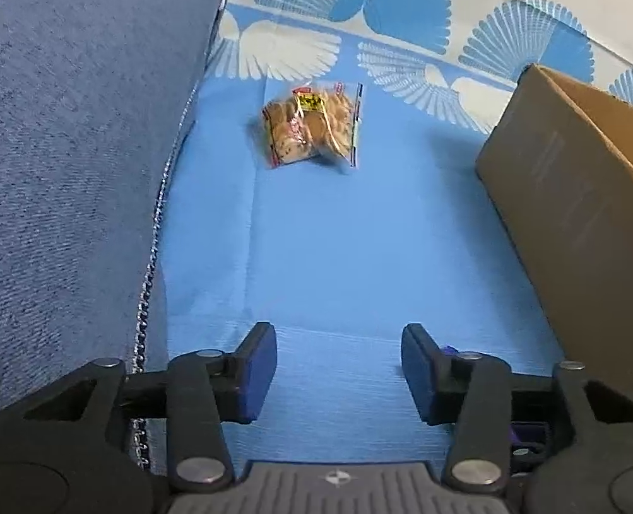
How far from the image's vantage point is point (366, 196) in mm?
379

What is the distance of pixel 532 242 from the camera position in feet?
1.19

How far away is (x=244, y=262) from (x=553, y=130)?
27.0cm

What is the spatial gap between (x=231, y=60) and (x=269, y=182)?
0.24 m

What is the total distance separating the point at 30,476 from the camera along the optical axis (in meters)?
0.06

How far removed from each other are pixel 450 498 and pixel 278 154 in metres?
0.34

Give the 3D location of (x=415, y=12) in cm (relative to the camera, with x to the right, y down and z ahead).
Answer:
(13.5, -33.7, 57.5)

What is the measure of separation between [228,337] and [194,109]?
0.803 feet

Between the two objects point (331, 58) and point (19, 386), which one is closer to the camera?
point (19, 386)

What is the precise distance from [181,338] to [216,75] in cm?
34.7

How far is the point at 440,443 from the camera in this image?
228 mm

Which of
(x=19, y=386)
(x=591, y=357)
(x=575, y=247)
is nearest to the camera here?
(x=19, y=386)

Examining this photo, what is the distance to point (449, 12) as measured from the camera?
22.81 inches

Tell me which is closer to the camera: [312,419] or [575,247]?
[312,419]

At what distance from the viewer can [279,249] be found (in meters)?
0.31

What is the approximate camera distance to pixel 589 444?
0.06 metres

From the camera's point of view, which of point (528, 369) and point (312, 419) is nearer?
point (312, 419)

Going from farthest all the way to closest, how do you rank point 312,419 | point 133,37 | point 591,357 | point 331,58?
point 331,58, point 591,357, point 312,419, point 133,37

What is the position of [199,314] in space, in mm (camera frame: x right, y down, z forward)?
(-65, 32, 254)

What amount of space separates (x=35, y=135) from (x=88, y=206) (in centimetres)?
2.7

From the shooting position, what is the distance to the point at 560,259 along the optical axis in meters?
0.33

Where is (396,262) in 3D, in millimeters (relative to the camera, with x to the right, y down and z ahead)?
(56, 4, 329)

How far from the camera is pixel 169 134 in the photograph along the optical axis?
26.2 centimetres
